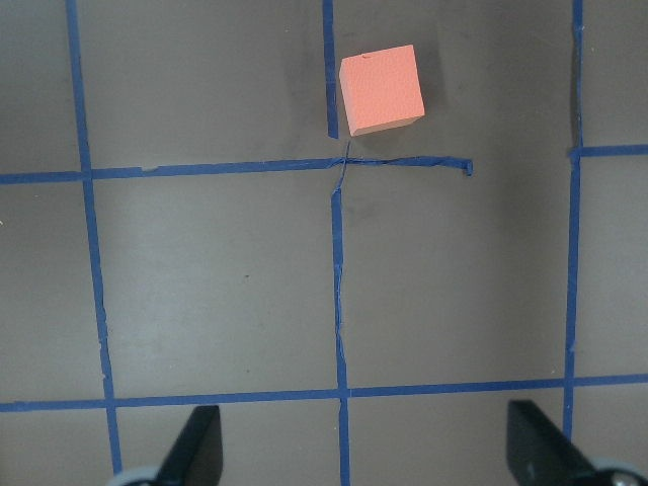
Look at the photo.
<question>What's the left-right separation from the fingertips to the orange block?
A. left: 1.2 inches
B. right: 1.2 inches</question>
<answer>B. right: 1.2 inches</answer>
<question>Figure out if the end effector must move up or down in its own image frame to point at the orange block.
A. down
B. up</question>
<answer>B. up</answer>
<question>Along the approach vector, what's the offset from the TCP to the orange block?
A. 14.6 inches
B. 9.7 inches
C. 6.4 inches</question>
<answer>B. 9.7 inches</answer>
